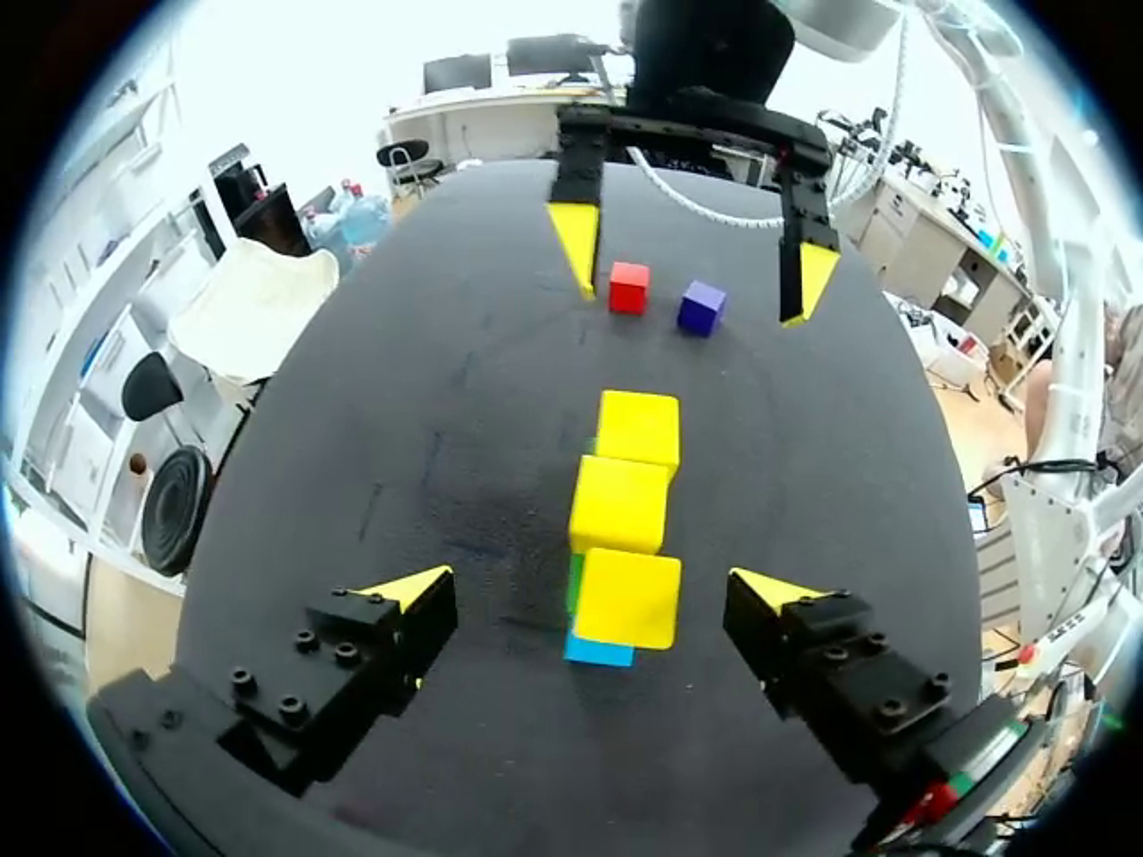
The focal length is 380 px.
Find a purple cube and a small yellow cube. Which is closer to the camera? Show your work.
Purple cube: at (704, 302), depth ≈ 27.5 cm
Small yellow cube: at (636, 420), depth ≈ 14.8 cm
Depths: 14.8 < 27.5
Answer: small yellow cube
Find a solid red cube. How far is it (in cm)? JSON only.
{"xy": [629, 277], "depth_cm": 28.9}
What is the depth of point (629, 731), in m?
0.154
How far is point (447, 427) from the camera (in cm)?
24.7
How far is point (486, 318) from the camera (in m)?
0.304
